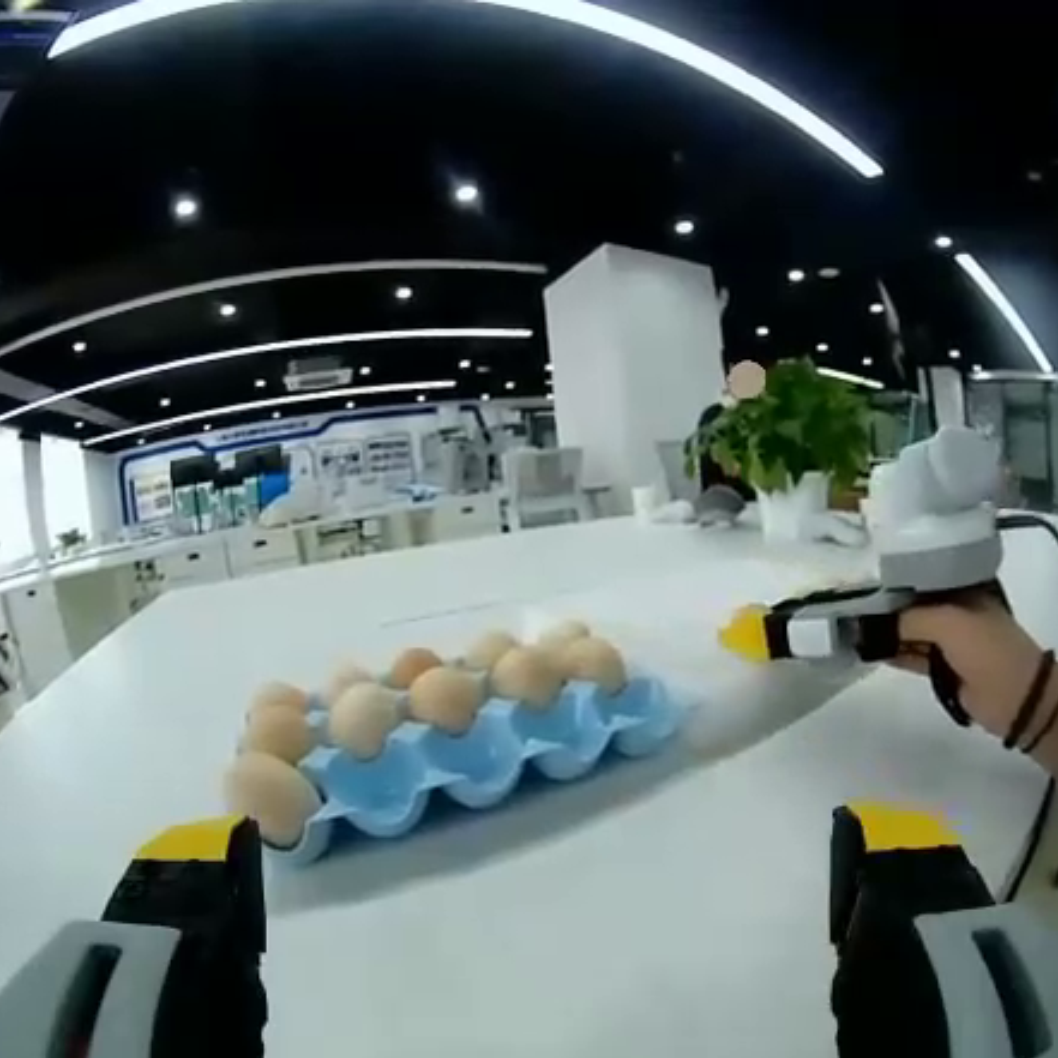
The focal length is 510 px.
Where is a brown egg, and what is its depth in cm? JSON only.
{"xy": [445, 696], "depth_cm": 25.8}
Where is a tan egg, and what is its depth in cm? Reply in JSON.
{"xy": [267, 790], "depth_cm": 18.0}
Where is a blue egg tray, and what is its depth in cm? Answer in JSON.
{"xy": [593, 718], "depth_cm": 26.2}
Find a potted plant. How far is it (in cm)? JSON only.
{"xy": [790, 433], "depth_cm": 77.2}
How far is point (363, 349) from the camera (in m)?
5.228
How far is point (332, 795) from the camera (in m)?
0.207
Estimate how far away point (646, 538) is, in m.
1.012
